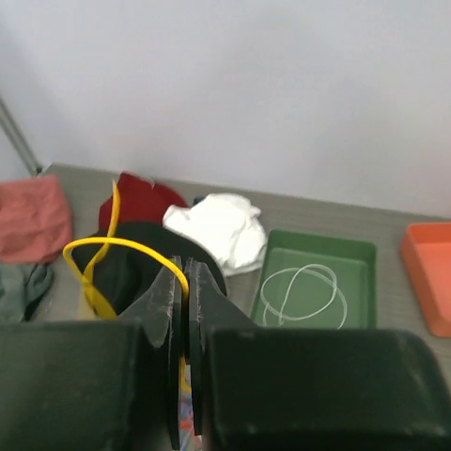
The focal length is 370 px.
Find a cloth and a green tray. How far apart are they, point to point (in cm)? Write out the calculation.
Cloth: at (25, 223), depth ≈ 72.3 cm
Green tray: at (350, 258), depth ≈ 65.9 cm
Difference across the image ≈ 61.7 cm
Depth difference = 72.3 - 65.9 = 6.4 cm
Distance = sqrt(difference across the image^2 + depth difference^2) = sqrt(61.7^2 + 6.4^2) = 62.0 cm
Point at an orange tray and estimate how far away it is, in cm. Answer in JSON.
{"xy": [447, 256], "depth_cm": 64.3}
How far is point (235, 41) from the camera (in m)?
0.57
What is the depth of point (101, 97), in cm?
75.2
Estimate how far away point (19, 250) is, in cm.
71.9
